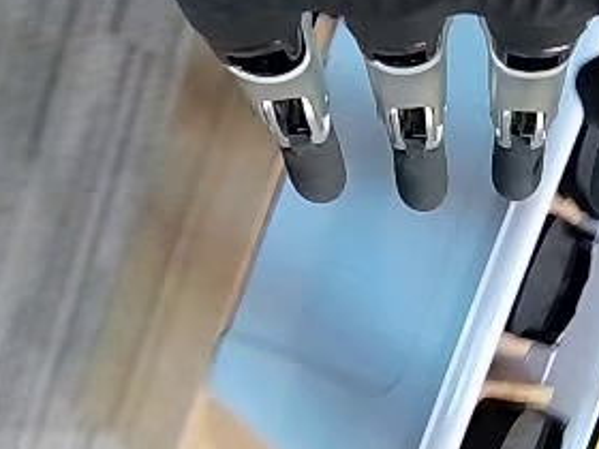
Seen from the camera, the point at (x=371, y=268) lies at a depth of 0.497 m.
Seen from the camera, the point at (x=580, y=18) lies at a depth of 0.111 m.
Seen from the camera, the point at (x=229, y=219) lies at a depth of 0.620 m.
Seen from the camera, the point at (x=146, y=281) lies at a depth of 0.672 m.
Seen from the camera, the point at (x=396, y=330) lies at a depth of 0.457 m.
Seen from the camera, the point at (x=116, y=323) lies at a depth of 0.686 m.
